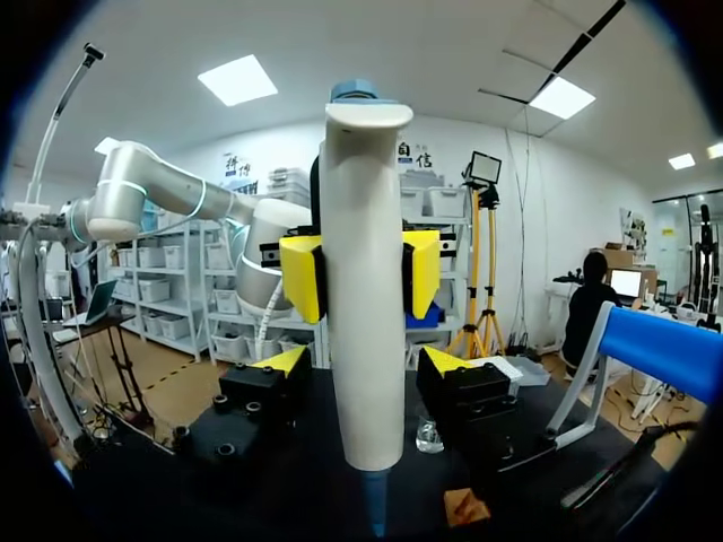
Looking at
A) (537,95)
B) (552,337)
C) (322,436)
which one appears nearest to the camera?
(322,436)

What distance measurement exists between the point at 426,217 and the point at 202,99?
2467 millimetres

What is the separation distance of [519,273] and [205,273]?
10.449 feet

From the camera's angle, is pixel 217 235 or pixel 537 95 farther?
pixel 217 235

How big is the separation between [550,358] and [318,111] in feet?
12.042

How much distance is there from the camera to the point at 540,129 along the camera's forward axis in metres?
1.971

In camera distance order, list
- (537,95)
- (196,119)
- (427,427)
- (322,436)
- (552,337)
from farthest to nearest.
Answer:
(552,337)
(196,119)
(537,95)
(322,436)
(427,427)

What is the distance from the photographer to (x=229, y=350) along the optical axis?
183.5 centimetres

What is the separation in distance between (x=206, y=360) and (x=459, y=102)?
146.80 inches

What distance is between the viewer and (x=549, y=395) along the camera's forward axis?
38.0 centimetres

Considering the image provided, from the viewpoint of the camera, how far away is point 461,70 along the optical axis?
1.383 m

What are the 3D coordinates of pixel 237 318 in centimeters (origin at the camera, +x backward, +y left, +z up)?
(-187.2, 114.3, -49.4)

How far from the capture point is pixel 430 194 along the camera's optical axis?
5.710ft

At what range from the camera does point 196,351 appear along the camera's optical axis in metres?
1.873

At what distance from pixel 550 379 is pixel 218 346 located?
94.59 inches

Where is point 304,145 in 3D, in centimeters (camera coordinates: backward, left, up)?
(-230.4, 66.7, 128.6)

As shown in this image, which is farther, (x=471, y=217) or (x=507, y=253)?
(x=507, y=253)

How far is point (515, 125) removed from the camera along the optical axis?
205.4cm

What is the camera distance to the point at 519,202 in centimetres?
218.6

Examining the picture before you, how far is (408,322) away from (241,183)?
2.292 metres

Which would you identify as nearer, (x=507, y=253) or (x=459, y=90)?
(x=459, y=90)

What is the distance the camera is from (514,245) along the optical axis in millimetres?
2203

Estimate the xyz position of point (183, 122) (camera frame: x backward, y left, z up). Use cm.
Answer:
(-179.2, 213.0, 164.9)
